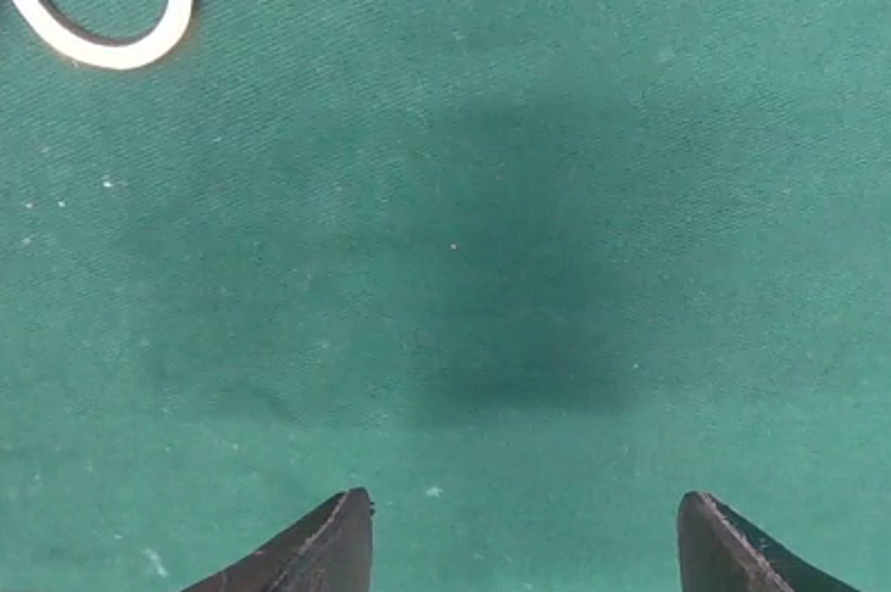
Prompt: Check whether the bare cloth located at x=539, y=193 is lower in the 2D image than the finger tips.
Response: no

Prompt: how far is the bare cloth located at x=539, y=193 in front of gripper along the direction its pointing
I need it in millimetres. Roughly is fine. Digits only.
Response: 41

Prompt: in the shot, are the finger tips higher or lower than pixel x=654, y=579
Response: higher

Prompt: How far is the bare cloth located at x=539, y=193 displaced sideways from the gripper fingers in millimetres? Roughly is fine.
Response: right by 3

